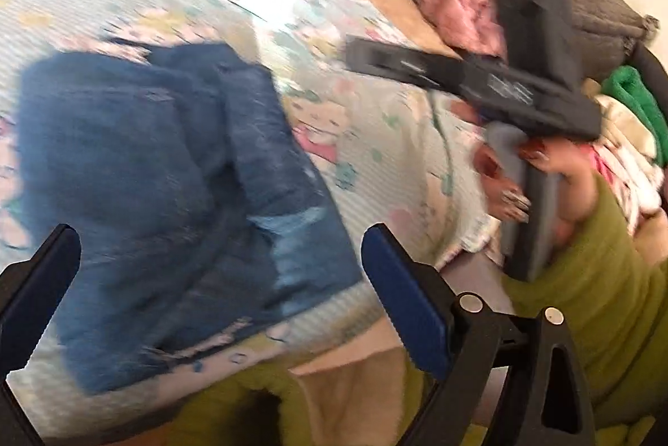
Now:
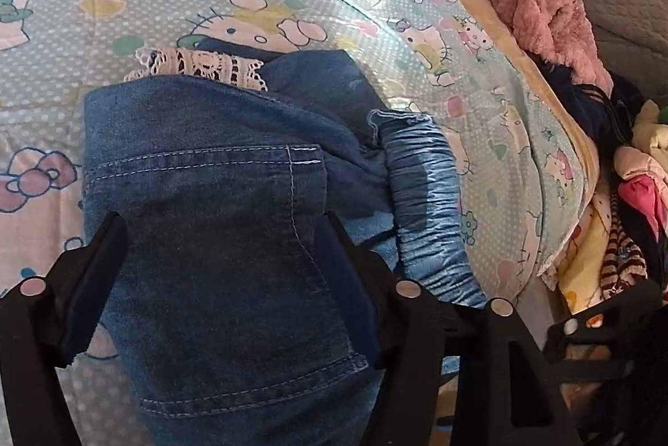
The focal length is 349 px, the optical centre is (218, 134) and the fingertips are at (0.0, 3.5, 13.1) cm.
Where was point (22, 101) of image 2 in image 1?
out of view
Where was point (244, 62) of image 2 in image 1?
[135, 50]
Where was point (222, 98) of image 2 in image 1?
[106, 66]
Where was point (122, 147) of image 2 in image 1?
[39, 101]
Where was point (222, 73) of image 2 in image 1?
[114, 54]
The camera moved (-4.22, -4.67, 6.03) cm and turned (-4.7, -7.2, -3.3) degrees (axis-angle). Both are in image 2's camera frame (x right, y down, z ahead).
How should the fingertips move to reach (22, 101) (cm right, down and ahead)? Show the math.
Same point in image 1: out of view, so can't triangulate
Depth ≈ 17.2 cm
Right of the camera ≈ -11.0 cm
Down from the camera ≈ -1.8 cm
From the fingertips = (right, down, depth) − fingertips = (-11.0, -1.8, 17.2) − (0.0, 3.5, 13.1) = (-11.0, -5.3, 4.1) cm
Between the fingers? no
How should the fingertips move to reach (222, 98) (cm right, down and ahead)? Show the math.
Same point in image 1: (106, 66)
Lens distortion: too large to triangulate
Depth ≈ 14.7 cm
Right of the camera = (x − centre x) × depth ÷ focal length = (222 − 218) × 14.7 ÷ 349 = 0.2 cm
Down from the camera = (y − centre y) × depth ÷ focal length = (98 − 134) × 14.7 ÷ 349 = -1.5 cm
From the fingertips = (right, down, depth) − fingertips = (0.2, -1.5, 14.7) − (0.0, 3.5, 13.1) = (0.2, -5.0, 1.6) cm
Between the fingers? no
